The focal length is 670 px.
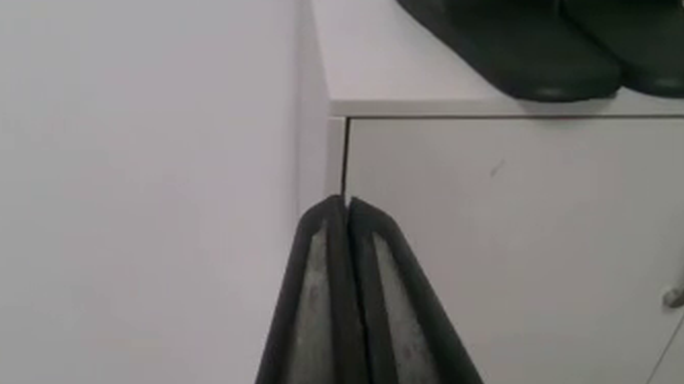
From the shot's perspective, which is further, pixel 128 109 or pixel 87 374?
pixel 87 374

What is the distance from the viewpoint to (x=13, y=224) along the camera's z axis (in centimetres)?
62.6

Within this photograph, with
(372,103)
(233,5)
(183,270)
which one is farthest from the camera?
(183,270)

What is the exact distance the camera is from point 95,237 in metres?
0.644

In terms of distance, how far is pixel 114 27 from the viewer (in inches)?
21.20

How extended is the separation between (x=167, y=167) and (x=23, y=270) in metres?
0.199

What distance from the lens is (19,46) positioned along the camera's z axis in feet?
1.760

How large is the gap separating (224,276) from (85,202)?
15.9cm

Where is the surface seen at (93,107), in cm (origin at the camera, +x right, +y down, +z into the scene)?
(-21.8, -7.3, 57.2)

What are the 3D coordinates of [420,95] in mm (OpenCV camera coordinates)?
(34, -44, 319)

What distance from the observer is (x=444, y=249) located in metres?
0.370

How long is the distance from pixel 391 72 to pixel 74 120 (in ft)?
1.157

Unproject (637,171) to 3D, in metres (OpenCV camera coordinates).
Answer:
(0.150, -0.010, 0.358)

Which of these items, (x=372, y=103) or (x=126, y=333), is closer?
(x=372, y=103)

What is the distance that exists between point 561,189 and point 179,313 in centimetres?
47.6

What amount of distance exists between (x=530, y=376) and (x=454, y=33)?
233mm

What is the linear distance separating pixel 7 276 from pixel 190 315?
0.193 metres

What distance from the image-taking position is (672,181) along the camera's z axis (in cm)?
36.6

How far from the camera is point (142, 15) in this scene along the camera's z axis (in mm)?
536

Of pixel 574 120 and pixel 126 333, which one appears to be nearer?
pixel 574 120

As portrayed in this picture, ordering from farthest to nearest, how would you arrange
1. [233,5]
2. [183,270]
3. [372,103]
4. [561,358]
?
[183,270]
[233,5]
[561,358]
[372,103]

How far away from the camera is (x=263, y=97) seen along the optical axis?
58.4 cm

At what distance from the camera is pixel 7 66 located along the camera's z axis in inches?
21.38
